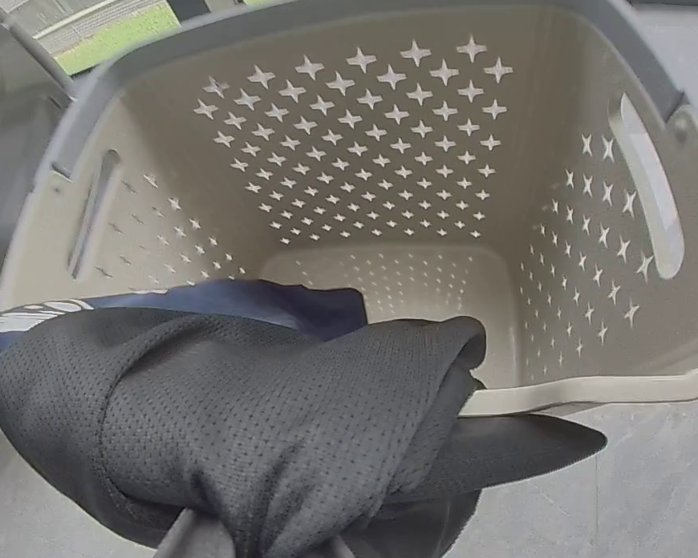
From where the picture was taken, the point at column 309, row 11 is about 25.4 centimetres away.
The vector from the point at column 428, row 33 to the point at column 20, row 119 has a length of 43.5 centimetres.
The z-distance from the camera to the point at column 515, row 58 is 27.6 centimetres.
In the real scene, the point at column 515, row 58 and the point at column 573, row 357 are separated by 22.7 centimetres, point to point.
